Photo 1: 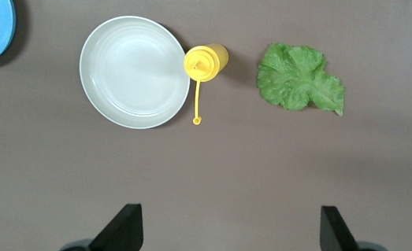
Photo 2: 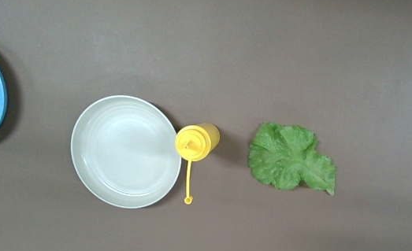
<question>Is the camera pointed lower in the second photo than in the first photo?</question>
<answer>no</answer>
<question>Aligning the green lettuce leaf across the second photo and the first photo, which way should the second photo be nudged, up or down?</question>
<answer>up</answer>
